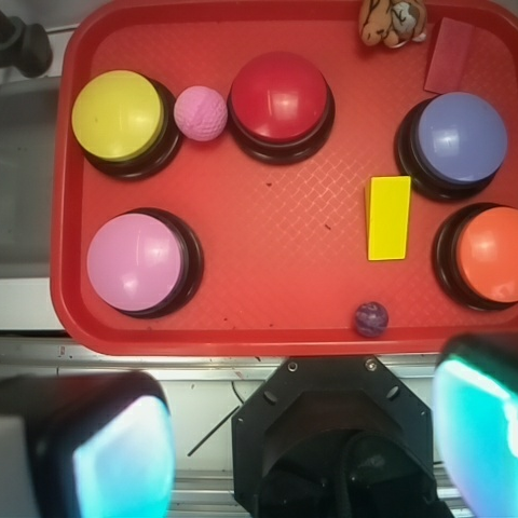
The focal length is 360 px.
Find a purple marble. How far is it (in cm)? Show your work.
Pixel: (371, 317)
Endpoints: (371, 302), (371, 337)
Size in the image = 337 − 302 = 35 px
True size ≈ 2.7 cm
Depth = focal length × true size / size in the image = 360 × 2.7 / 35 = 27.8 cm
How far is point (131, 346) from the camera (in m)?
0.271
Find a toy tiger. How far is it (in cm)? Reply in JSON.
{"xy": [393, 22], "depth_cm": 28.0}
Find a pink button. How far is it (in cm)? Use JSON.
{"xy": [140, 262], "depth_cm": 25.0}
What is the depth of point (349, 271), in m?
0.288
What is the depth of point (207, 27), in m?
0.299
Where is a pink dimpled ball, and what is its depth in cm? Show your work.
Pixel: (201, 113)
Endpoints: (200, 86), (200, 141)
Size in the image = 141 − 86 = 55 px
True size ≈ 4.0 cm
Depth = focal length × true size / size in the image = 360 × 4.0 / 55 = 26.2 cm
